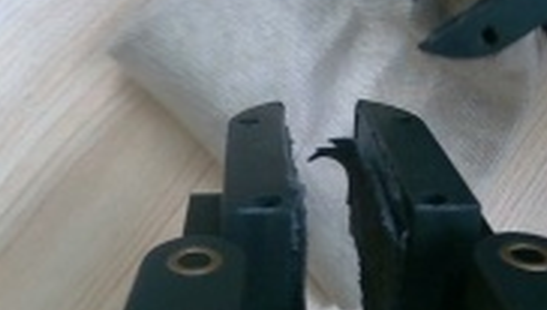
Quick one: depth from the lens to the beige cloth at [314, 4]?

126 millimeters.

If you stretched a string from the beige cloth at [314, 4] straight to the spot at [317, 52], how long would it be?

10 millimeters.

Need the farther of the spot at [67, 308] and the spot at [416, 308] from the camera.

The spot at [67, 308].

